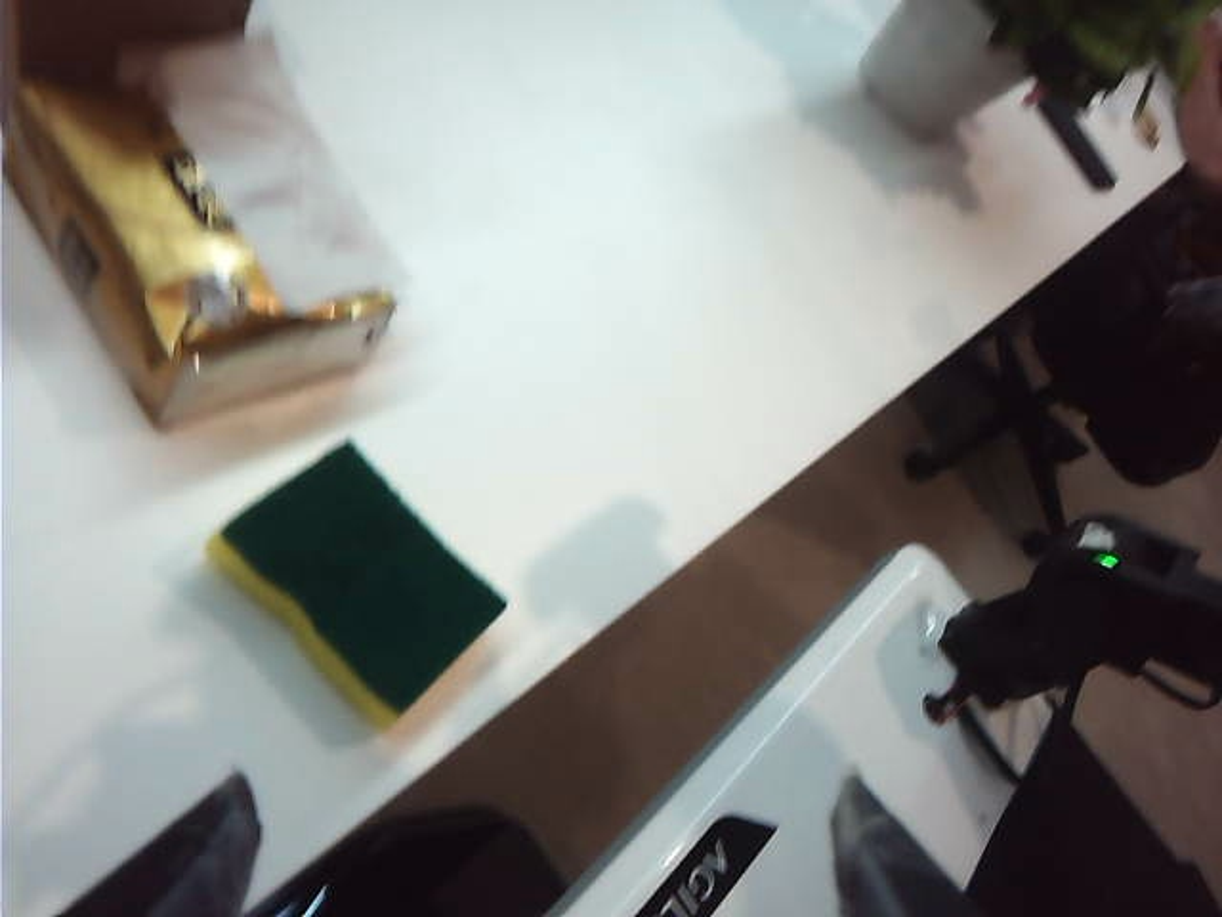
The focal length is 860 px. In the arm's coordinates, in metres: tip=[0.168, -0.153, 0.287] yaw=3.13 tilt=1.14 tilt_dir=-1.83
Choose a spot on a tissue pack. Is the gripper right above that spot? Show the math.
Tissue pack: pixel (184, 306)
Spot straight below the gripper: below the image
Error right in the image ≈ -0.071 m
Error up in the image ≈ 0.205 m
Image right, in the arm's axes = (cos(yaw), sin(yaw)) = (cos(3.13), sin(3.13)) = (-1.000, 0.012)
Image up, in the arm's axes = (-sin(yaw), cos(yaw)) = (-0.012, -1.000)
Move = error right × image right + error up × image up = -0.071 × (-1.000, 0.012) + 0.205 × (-0.012, -1.000) = (0.069, -0.206) m
New position = tip + move = (0.168, -0.153) + (0.069, -0.206) = (0.237, -0.359) m
Distance to move = √(0.069² + (-0.206)²) = 0.217 m
Lined up (within 0.02 m)? 0.217 ≥ 0.02, so no
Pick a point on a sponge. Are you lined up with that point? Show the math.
Sponge: pixel (329, 553)
Spot straight below the gripper: below the image
Error right in the image ≈ 0.004 m
Error up in the image ≈ 0.136 m
Image right, in the arm's axes = (cos(yaw), sin(yaw)) = (cos(3.13), sin(3.13)) = (-1.000, 0.012)
Image up, in the arm's axes = (-sin(yaw), cos(yaw)) = (-0.012, -1.000)
Move = error right × image right + error up × image up = 0.004 × (-1.000, 0.012) + 0.136 × (-0.012, -1.000) = (-0.006, -0.136) m
New position = tip + move = (0.168, -0.153) + (-0.006, -0.136) = (0.162, -0.289) m
Distance to move = √((-0.006)² + (-0.136)²) = 0.136 m
Lined up (within 0.02 m)? 0.136 ≥ 0.02, so no
